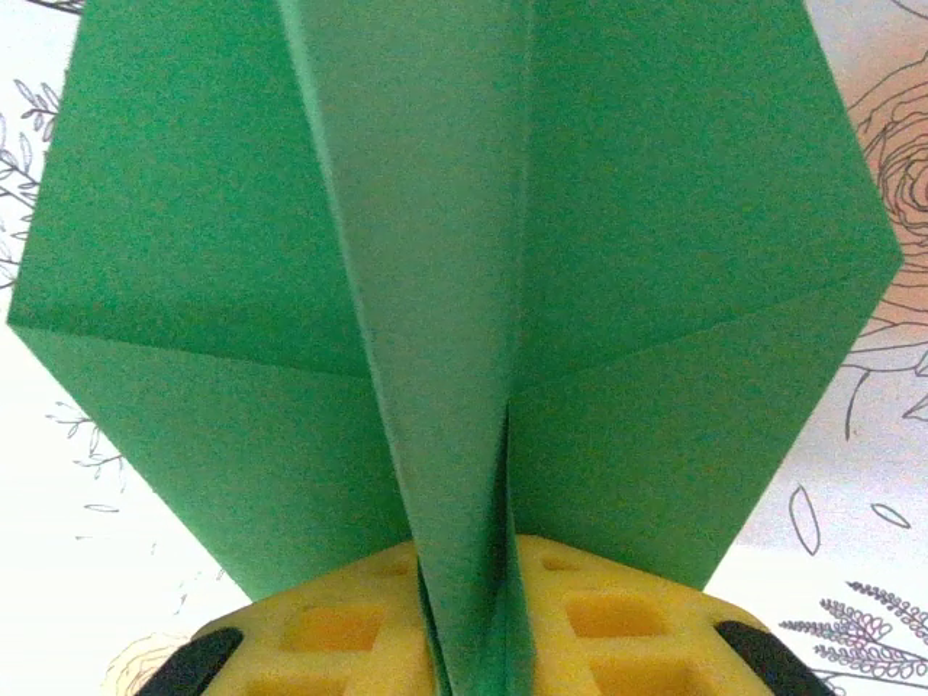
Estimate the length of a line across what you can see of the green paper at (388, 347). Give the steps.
Actual span ~ 11.0 cm
Opposite edges: (31, 347), (846, 347)
Apparent span = 846 - 31 = 815 px
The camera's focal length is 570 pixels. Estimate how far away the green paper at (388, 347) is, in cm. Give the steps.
Distance = focal length * actual span / apparent span = 570 * 11.0 / 815 = 7.7 cm
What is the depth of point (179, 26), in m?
0.074
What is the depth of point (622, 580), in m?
0.073
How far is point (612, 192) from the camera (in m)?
0.072
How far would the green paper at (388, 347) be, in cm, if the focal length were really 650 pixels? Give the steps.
Distance = focal length * actual span / apparent span = 650 * 11.0 / 815 = 8.8 cm
